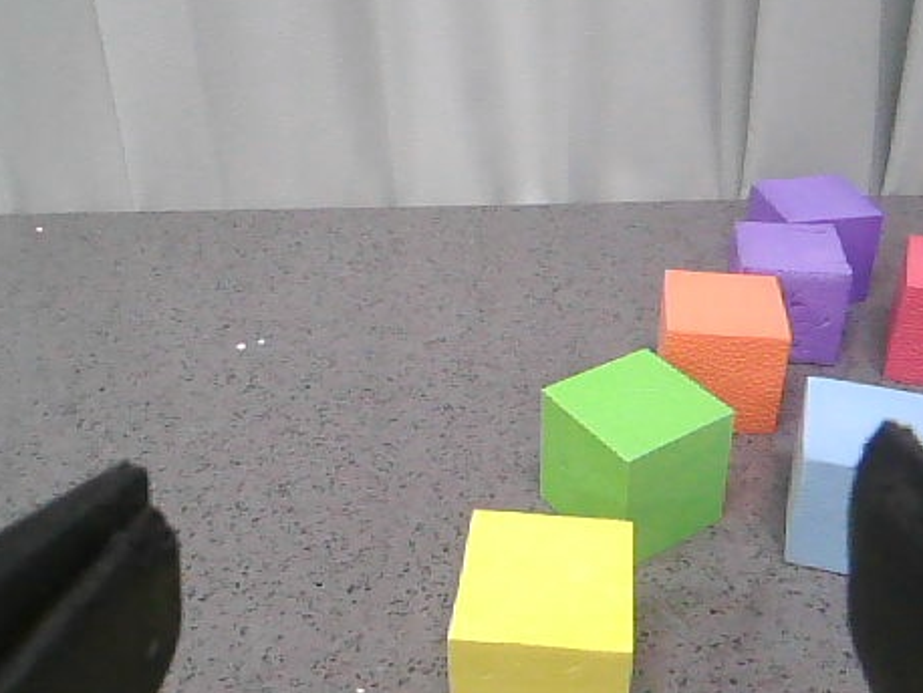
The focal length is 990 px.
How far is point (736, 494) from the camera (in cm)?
46.9
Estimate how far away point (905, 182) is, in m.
0.754
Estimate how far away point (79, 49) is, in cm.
66.2
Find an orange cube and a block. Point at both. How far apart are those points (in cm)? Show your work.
Orange cube: pixel (726, 327), depth ~ 48.2 cm
Block: pixel (543, 615), depth ~ 32.6 cm
Offset across the image ~ 13.1 cm
Depth offset = 48.2 - 32.6 = 15.6 cm
Total distance = sqrt(offset across the image**2 + depth offset**2) = sqrt(13.1**2 + 15.6**2) = 20.4 cm
